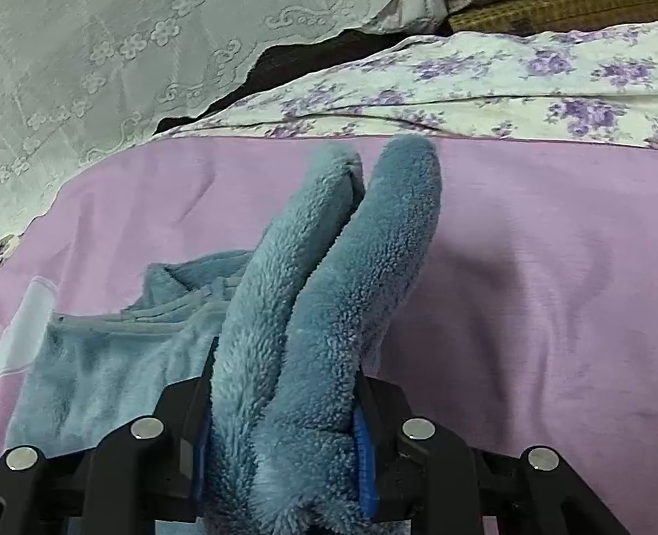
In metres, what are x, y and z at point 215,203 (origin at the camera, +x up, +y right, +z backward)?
(0.065, -0.114, -0.413)

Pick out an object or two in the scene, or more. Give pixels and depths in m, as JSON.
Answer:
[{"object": "floral sheet", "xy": [622, 86], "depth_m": 0.248}, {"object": "pink blanket", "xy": [588, 298], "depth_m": 0.200}, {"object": "blue fleece garment", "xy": [321, 298], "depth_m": 0.110}]

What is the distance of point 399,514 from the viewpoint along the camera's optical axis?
69 mm

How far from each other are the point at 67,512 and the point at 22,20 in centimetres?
75.6

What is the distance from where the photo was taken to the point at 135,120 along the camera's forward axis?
24.92 inches

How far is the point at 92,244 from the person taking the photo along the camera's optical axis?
463mm

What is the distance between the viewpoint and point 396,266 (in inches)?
4.81

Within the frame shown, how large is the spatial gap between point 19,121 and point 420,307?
0.80 metres

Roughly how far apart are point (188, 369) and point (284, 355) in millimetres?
169

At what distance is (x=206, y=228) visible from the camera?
39.3cm

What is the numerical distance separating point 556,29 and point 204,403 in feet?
1.74

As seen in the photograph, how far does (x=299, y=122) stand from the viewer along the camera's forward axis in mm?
441

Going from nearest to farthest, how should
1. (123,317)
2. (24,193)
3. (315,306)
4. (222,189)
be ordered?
(315,306) < (123,317) < (222,189) < (24,193)

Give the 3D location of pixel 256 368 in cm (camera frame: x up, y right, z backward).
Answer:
(-2.4, -1.7, -9.6)

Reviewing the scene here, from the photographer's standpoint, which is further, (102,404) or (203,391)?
(102,404)

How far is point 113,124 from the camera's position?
25.02 inches

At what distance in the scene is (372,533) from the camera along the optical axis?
8.2 cm

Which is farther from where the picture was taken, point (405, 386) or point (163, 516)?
point (405, 386)
